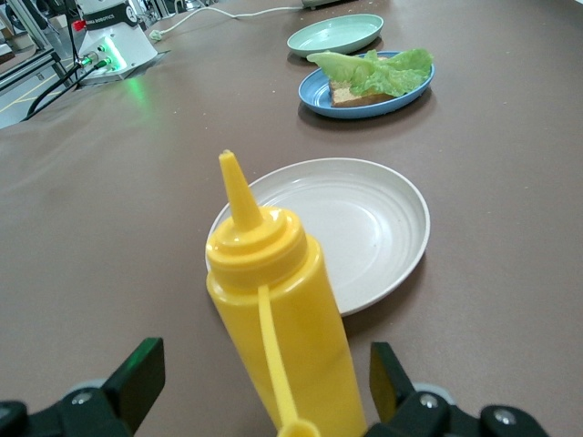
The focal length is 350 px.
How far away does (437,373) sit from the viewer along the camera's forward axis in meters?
0.225

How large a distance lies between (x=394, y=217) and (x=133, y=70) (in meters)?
0.930

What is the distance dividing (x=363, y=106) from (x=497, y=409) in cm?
40.7

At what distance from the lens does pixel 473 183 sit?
1.127ft

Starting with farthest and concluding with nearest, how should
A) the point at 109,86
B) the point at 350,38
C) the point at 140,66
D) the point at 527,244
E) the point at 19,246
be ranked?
the point at 140,66 → the point at 109,86 → the point at 350,38 → the point at 19,246 → the point at 527,244

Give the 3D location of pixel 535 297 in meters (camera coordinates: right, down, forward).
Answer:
(0.171, 0.055, 0.247)

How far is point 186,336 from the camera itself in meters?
0.290

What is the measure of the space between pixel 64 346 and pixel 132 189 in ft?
0.766

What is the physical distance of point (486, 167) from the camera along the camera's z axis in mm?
356

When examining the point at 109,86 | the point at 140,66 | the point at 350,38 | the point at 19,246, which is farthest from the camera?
the point at 140,66

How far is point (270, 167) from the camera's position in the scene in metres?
0.448

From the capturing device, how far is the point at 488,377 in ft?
0.711

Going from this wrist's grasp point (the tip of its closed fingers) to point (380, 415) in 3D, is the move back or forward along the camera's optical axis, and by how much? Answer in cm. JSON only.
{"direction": "back", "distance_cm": 3.4}

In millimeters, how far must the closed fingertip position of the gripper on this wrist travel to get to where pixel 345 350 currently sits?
35

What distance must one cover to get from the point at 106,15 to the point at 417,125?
2.843 feet

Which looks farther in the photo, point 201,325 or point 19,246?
point 19,246

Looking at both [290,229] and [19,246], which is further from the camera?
[19,246]

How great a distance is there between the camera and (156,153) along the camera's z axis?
55.3 cm

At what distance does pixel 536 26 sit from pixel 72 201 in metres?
0.780

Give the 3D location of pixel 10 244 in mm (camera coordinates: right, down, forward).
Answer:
(-369, 32, 455)

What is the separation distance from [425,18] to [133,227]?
28.08 inches

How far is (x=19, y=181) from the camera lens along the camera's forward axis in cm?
59.3

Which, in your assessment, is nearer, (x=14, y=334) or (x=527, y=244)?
(x=527, y=244)

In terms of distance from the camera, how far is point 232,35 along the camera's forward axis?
39.40 inches

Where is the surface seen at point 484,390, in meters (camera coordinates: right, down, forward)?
(0.116, 0.103, 0.212)

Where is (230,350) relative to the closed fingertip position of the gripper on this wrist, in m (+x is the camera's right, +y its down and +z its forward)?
(-0.038, 0.041, 0.108)

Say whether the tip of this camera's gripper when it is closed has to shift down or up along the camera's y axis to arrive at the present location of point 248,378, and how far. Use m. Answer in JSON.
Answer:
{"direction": "down", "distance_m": 0.054}
